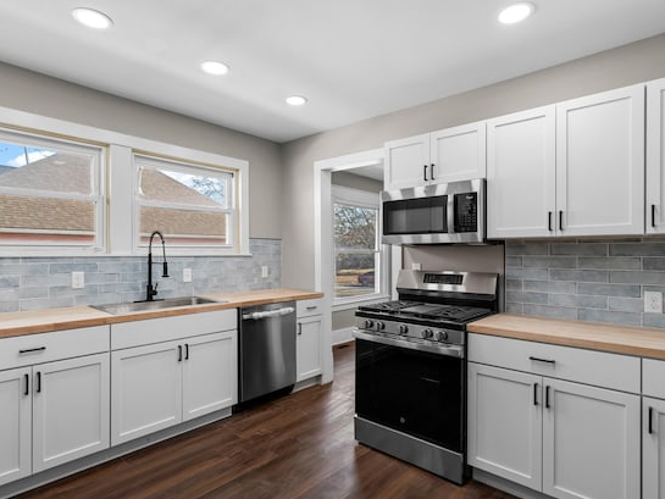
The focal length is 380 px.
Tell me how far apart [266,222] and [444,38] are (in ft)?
8.18

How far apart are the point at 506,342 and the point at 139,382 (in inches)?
88.8

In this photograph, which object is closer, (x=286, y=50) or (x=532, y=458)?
(x=532, y=458)

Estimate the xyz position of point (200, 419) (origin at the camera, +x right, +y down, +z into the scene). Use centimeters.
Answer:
(-99, 127, 285)

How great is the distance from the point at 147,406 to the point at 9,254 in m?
1.32

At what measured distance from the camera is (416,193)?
271 cm

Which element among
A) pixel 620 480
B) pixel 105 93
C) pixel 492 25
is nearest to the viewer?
pixel 620 480

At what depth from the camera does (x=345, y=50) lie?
2.34 metres

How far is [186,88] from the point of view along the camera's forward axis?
112 inches

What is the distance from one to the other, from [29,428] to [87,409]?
0.89 ft

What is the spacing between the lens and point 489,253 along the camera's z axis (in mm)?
2730

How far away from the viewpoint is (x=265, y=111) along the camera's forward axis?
3.32 m

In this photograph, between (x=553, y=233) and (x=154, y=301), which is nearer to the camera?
(x=553, y=233)

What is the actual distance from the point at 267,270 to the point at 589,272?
2830mm

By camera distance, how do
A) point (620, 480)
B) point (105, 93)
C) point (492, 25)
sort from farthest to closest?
point (105, 93) → point (492, 25) → point (620, 480)

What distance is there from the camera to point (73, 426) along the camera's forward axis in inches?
85.9

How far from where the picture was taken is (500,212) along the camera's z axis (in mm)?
2401

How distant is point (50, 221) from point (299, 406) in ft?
7.71

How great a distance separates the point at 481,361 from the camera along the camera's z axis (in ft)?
7.03

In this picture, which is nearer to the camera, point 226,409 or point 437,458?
point 437,458

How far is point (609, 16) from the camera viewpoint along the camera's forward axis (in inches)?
78.1

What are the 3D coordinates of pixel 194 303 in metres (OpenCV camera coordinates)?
(-1.18, 0.46, 3.26)

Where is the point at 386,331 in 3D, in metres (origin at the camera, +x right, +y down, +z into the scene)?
(0.35, 0.53, 2.48)
